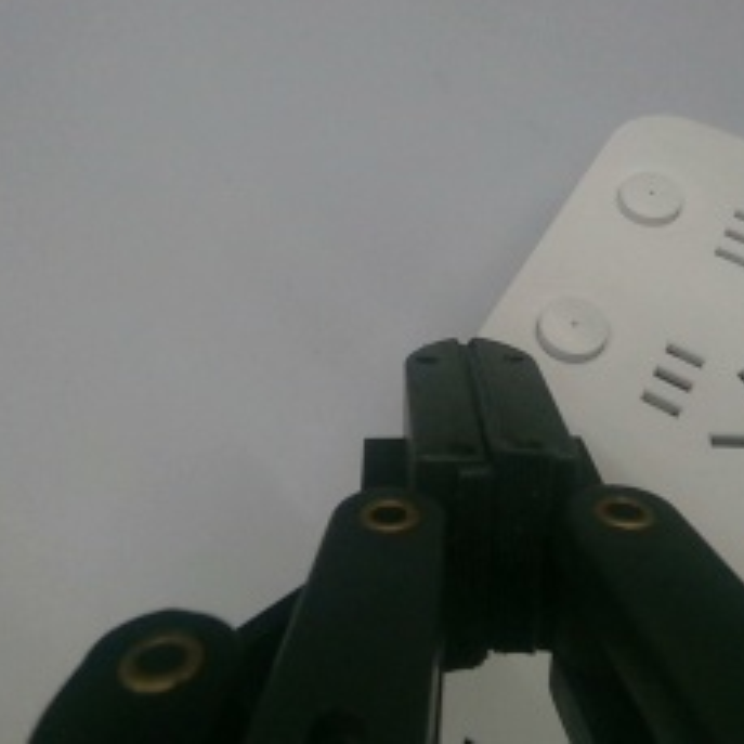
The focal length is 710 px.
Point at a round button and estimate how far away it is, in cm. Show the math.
Location: (573, 326)
Edges: (536, 321), (605, 338)
Size in pixels = sqrt((605 - 536)**2 + (338 - 321)**2) = 71 px
True size ~ 1.4 cm
Depth = focal length * true size / size in pixels = 710 * 1.4 / 71 = 14.0 cm
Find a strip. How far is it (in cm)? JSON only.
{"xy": [742, 290], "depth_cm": 15.0}
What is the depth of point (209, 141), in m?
0.220
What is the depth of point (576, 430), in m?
0.135
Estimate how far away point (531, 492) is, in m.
0.076
